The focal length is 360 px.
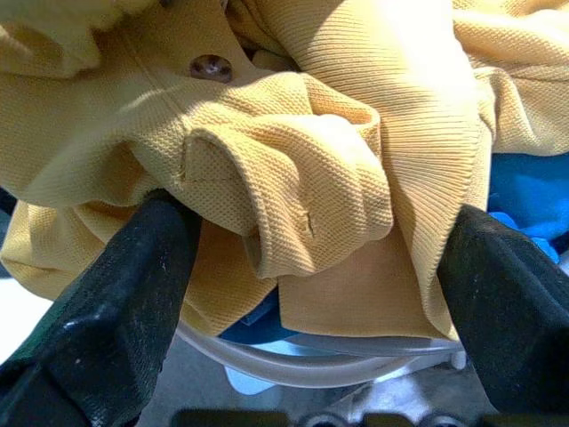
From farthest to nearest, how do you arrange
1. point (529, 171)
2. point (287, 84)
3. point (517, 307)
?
point (529, 171) > point (287, 84) > point (517, 307)

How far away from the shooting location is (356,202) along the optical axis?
3.11 inches

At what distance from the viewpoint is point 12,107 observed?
0.281 ft

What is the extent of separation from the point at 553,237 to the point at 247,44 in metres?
0.119

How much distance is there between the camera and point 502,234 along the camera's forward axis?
2.91 inches

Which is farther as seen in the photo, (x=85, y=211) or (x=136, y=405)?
(x=85, y=211)

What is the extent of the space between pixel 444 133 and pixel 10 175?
0.348 feet

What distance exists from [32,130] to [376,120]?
0.084m

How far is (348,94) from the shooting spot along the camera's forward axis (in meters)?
0.090

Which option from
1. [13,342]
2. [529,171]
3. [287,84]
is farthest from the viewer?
[13,342]

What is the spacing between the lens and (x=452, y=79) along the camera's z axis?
8.8 cm

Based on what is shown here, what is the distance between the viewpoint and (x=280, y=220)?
0.077m

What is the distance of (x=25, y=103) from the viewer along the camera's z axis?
86mm

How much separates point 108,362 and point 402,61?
9.0 centimetres

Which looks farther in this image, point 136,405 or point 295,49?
point 295,49

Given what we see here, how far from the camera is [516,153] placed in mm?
120

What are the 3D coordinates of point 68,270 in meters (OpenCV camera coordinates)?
(-0.077, 0.023, 0.128)

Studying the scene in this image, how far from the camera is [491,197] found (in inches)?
4.88

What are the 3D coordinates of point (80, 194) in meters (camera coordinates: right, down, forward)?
(-0.049, -0.003, 0.085)

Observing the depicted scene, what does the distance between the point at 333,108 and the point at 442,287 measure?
0.175 ft

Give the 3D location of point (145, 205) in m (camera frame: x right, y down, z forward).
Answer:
(-0.032, 0.000, 0.082)

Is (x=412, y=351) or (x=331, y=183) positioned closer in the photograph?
(x=331, y=183)

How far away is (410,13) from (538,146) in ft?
0.201
